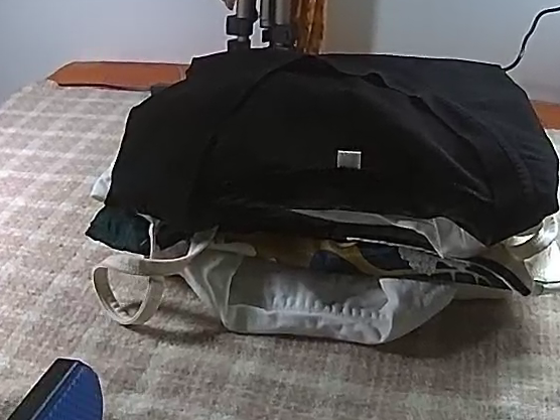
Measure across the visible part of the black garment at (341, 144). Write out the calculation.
Physical size ≈ 26.7 cm
Opposite edges: (125, 132), (556, 156)
Apparent size = sqrt((556 - 125)^2 + (156 - 132)^2) = 432 px
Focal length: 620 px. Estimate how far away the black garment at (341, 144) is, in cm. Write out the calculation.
Depth = focal length * physical size / apparent size = 620 * 26.7 / 432 = 38.3 cm
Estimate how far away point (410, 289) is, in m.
0.35
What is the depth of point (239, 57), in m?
0.44
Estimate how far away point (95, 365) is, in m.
0.33
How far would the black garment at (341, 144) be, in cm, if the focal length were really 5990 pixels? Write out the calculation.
Depth = focal length * physical size / apparent size = 5990 * 26.7 / 432 = 370.2 cm
